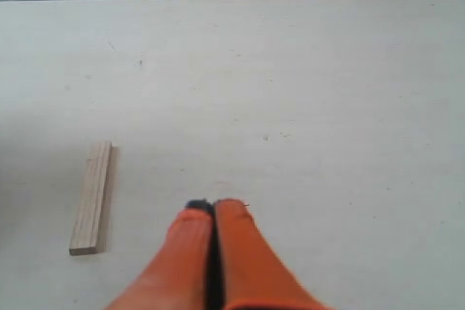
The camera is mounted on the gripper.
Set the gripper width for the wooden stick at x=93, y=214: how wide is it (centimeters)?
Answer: 2.0 cm
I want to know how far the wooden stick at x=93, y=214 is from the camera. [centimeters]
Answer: 33.5 cm
